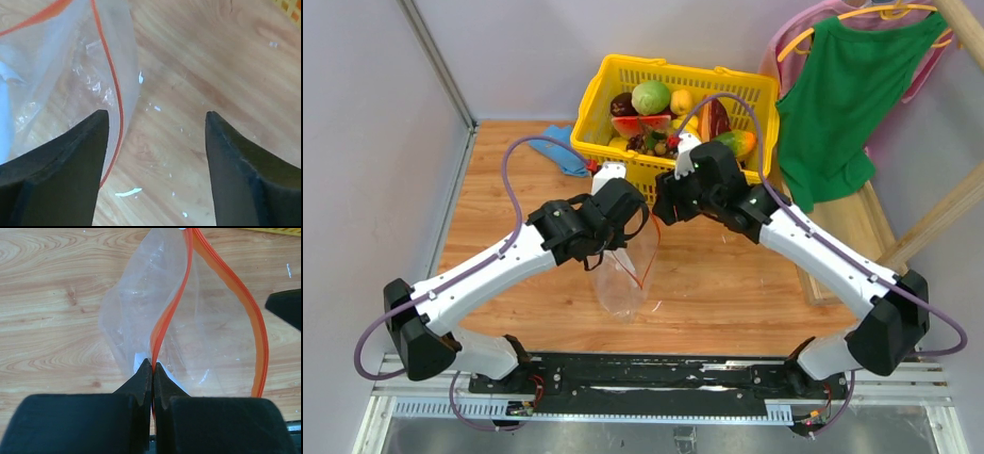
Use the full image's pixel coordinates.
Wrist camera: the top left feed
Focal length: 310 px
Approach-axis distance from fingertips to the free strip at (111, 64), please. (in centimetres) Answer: Around 18.3 cm forward.
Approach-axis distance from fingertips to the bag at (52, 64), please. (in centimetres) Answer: Around 19.5 cm forward.
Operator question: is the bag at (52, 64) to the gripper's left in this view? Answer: Yes
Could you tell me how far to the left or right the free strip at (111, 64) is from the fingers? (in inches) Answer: 2.6 in to the left to line up with the free strip at (111, 64).
